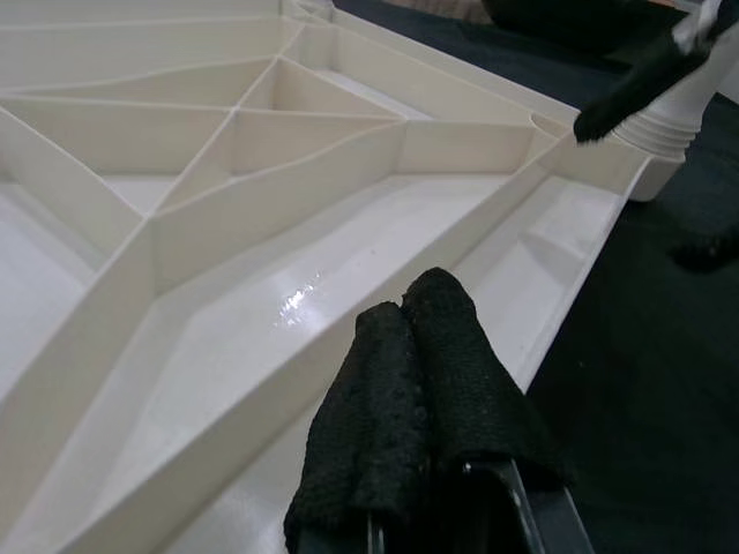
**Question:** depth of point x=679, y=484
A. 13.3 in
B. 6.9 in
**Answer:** B

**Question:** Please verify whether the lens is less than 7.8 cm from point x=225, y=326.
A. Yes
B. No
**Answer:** B

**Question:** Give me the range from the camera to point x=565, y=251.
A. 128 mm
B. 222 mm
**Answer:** B

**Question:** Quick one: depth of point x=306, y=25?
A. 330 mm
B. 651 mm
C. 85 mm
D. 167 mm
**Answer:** A

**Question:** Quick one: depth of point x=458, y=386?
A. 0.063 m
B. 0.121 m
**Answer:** A

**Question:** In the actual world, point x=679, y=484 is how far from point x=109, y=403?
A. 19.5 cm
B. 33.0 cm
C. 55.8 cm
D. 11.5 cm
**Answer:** A

